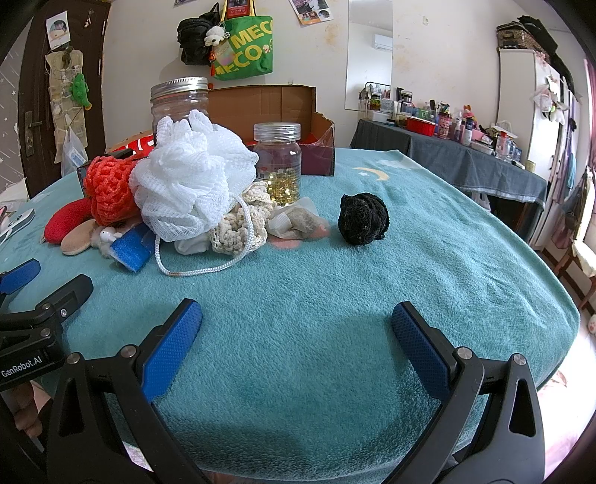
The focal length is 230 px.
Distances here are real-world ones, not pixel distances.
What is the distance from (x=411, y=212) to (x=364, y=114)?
1.308 m

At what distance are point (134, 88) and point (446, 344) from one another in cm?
186.2

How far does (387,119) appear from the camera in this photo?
1.148m

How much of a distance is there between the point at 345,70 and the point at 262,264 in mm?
1434

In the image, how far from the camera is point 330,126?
10.28 inches

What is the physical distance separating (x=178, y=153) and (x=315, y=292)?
112mm

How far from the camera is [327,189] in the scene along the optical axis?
0.261 meters

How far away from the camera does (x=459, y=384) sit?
0.045 m

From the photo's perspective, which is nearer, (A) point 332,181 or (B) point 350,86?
(A) point 332,181

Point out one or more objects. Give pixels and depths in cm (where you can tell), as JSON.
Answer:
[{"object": "black woolly ball", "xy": [363, 219], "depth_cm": 14.7}, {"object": "white mesh pouf", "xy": [193, 182]}]

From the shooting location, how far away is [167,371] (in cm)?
6.6

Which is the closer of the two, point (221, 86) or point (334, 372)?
point (334, 372)

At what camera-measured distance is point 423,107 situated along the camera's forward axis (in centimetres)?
119.2

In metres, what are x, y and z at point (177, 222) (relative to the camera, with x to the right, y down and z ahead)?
(-0.068, -0.009, 0.119)

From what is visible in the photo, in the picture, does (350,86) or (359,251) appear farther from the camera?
(350,86)

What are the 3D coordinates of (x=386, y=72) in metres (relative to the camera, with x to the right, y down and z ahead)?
(0.567, -1.037, 1.085)

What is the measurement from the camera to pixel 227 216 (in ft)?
0.490

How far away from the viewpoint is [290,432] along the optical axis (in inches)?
2.40
